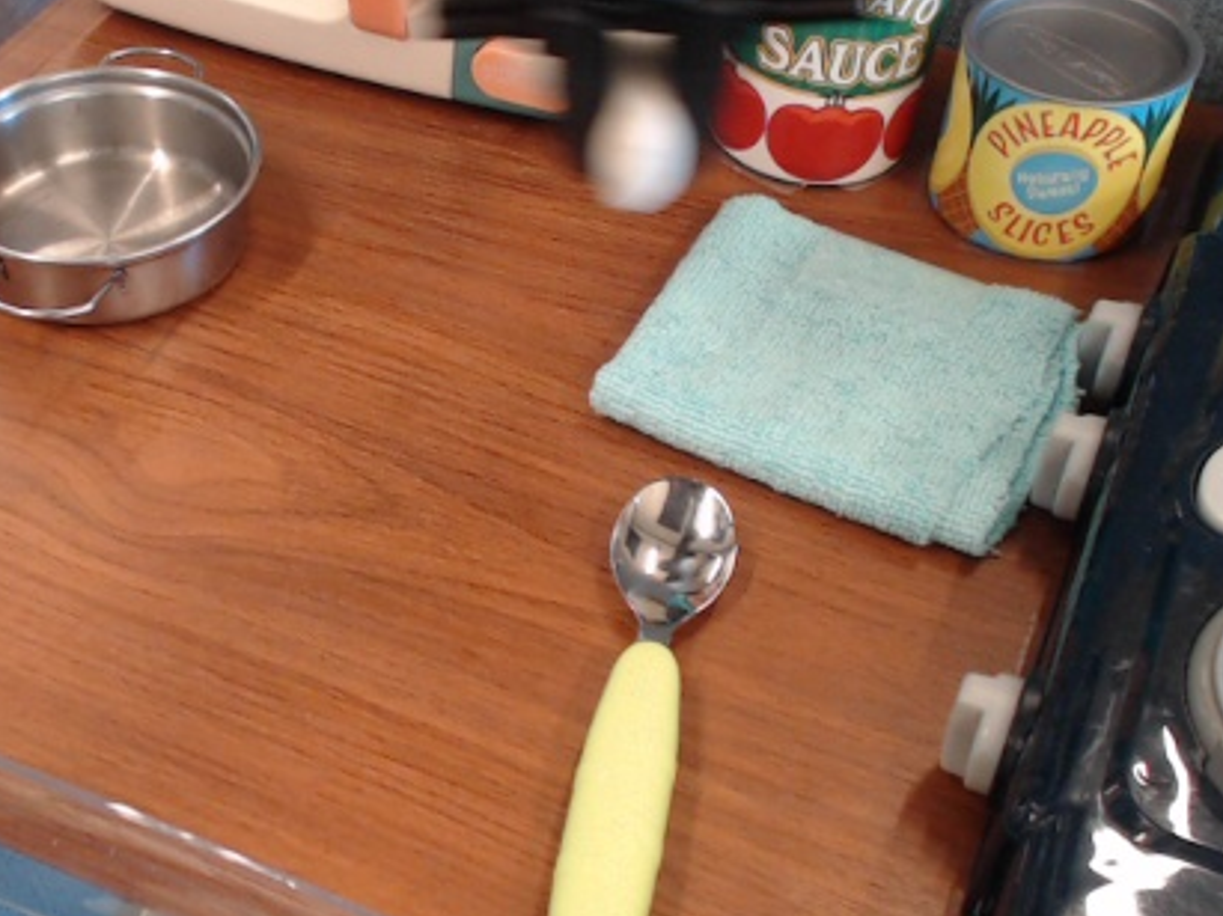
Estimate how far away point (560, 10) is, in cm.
40.6
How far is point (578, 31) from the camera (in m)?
0.409
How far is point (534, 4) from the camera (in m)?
0.415
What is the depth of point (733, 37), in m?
0.408
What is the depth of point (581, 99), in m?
0.424
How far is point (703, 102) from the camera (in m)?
0.423
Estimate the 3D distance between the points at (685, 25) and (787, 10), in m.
0.023
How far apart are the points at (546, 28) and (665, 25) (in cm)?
2.9
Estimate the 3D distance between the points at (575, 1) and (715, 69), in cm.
3.7
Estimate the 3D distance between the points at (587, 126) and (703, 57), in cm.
3.3
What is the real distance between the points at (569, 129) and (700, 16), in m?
0.041
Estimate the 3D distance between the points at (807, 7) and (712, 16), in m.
0.025
